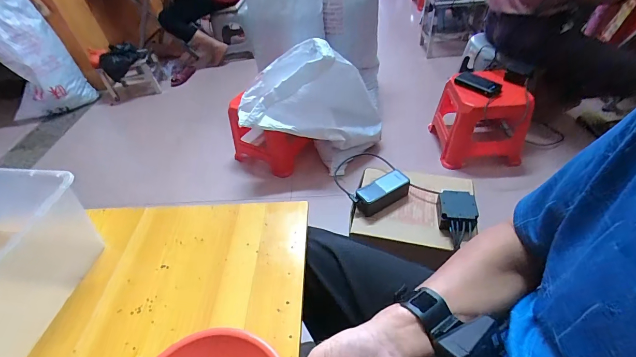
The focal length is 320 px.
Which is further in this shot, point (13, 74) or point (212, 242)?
point (13, 74)

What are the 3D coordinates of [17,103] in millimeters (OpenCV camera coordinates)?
(-1429, -359, 1518)

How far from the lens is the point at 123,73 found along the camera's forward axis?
157.5 cm

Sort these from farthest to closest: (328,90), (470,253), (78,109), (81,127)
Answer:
(78,109)
(81,127)
(328,90)
(470,253)

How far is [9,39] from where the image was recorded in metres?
1.31

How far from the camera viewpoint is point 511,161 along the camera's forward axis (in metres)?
1.23

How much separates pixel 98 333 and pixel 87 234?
0.16 metres

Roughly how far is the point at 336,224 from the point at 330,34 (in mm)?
807

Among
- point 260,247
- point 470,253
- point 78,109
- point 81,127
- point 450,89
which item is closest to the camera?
point 470,253

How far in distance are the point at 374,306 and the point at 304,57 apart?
2.563 ft

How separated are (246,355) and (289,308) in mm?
78

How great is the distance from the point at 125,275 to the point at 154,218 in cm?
10.7

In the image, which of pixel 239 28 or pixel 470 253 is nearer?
pixel 470 253

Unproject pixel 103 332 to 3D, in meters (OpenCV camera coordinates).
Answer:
(-0.290, 0.209, 0.431)

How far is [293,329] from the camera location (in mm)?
416

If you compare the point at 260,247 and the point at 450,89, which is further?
the point at 450,89

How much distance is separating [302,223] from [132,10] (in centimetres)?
151.7

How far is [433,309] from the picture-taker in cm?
32.7

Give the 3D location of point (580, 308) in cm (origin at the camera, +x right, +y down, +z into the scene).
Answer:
(19.7, 9.8, 24.0)

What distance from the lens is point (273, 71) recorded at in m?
1.07

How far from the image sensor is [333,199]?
1.16 m

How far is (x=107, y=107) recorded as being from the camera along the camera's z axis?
1.49m

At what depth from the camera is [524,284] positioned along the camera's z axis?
35.9cm
